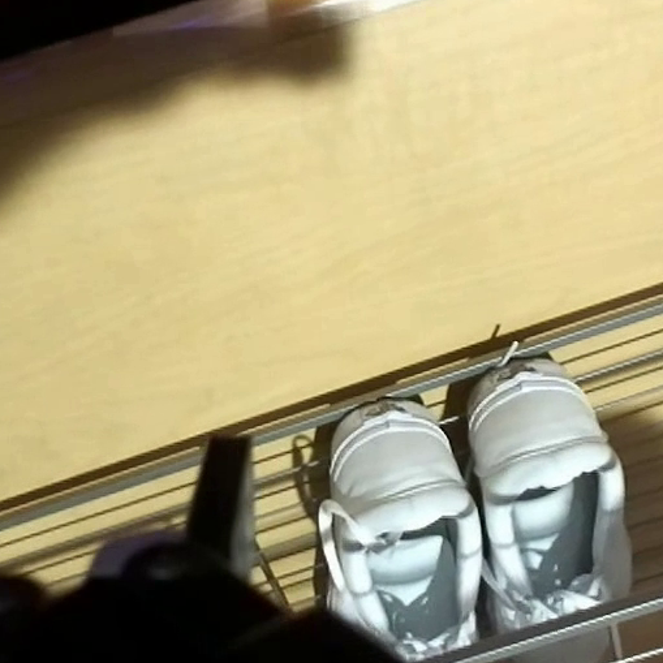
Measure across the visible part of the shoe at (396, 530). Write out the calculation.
Physical span ≈ 9.5 cm
Opposite edges: (321, 540), (480, 520)
Apparent span = √((480 − 321)² + (540 − 520)²) = 160 px
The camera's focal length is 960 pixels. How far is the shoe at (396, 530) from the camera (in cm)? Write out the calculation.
Distance = focal length × physical span ÷ apparent span = 960 × 9.5 ÷ 160 = 57.0 cm
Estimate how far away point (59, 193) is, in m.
0.530
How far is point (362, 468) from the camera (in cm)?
57.9
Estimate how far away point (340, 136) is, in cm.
52.7
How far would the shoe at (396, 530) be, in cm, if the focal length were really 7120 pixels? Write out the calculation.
Distance = focal length × physical span ÷ apparent span = 7120 × 9.5 ÷ 160 = 422.8 cm
